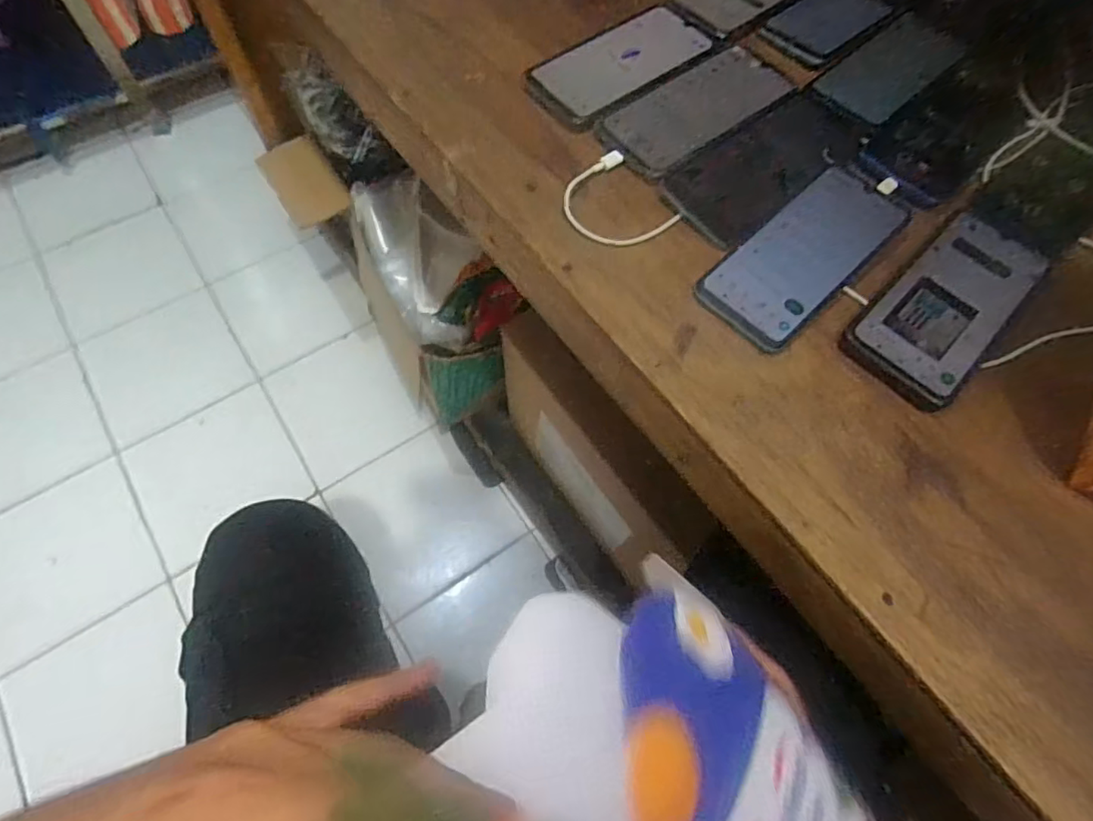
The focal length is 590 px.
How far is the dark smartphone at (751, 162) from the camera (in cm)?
46.5
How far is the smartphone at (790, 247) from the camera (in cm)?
43.0
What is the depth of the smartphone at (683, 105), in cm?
50.2
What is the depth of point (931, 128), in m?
0.477
